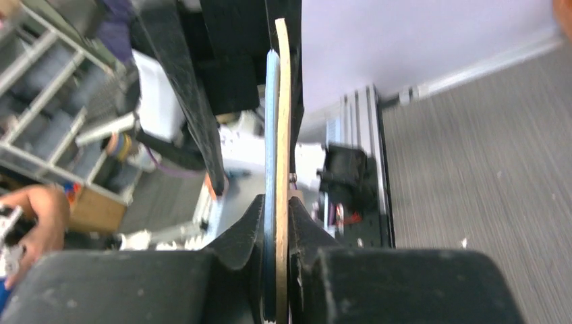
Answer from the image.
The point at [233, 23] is 43.0cm above the floor.
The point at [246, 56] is 40.8cm above the floor.
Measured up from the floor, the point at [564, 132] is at 0.0cm.
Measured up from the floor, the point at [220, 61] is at 41.8cm.
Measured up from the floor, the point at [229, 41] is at 42.4cm.
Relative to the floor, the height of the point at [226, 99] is 39.3cm.
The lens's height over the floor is 47.9cm.
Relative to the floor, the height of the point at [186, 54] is 43.9cm.
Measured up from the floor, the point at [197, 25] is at 44.3cm.
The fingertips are 37.8cm off the floor.
